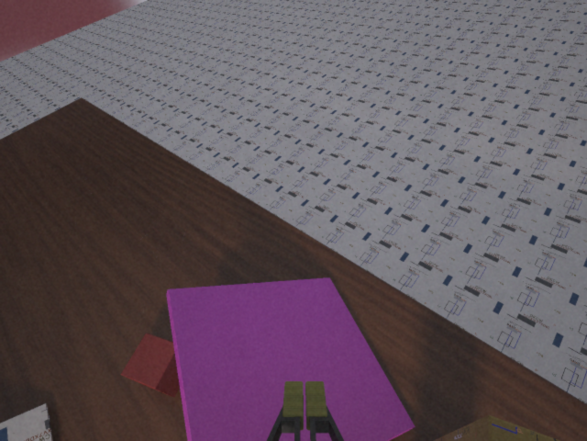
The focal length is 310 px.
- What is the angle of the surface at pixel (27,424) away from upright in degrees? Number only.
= 61
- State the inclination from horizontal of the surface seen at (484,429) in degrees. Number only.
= 89
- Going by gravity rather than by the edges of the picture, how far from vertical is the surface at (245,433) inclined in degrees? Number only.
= 55
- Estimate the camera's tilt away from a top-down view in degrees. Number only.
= 40
